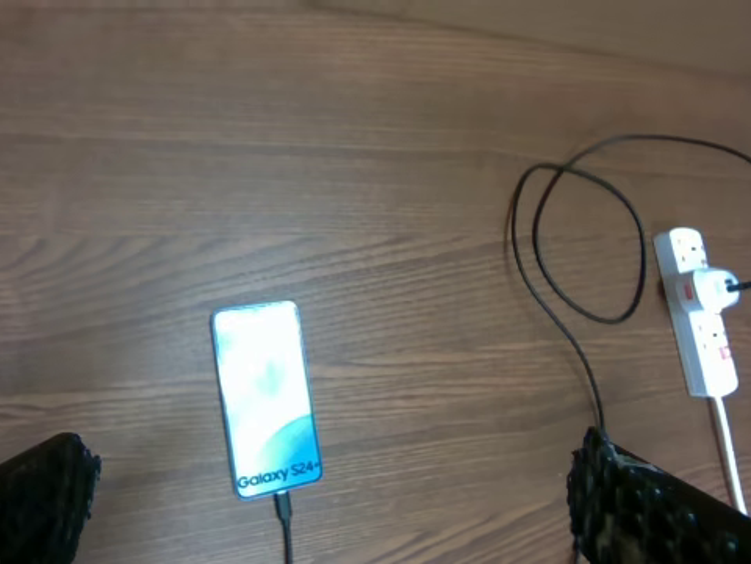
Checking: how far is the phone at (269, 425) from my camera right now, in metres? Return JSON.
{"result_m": 0.432}

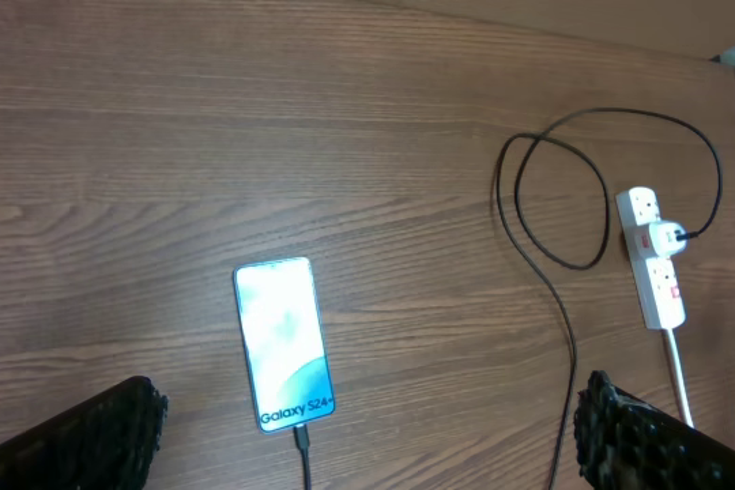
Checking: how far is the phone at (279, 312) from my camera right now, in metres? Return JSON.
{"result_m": 0.431}

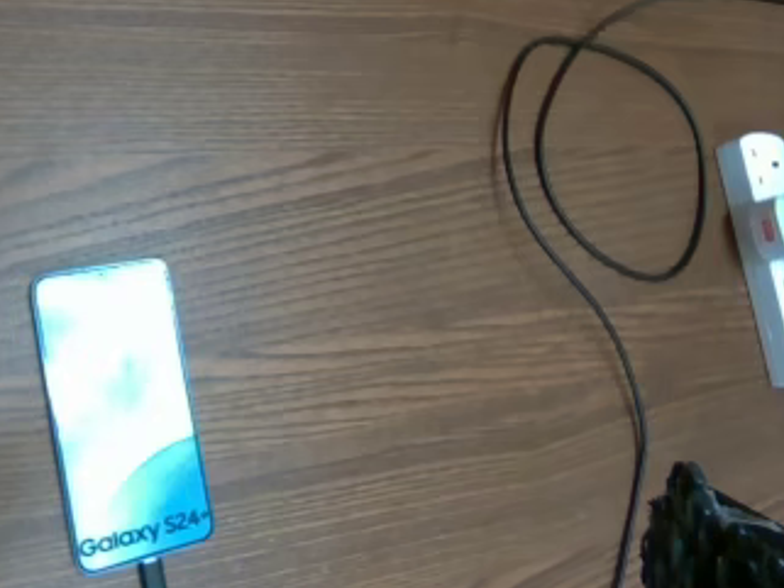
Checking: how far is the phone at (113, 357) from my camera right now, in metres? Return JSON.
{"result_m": 0.431}

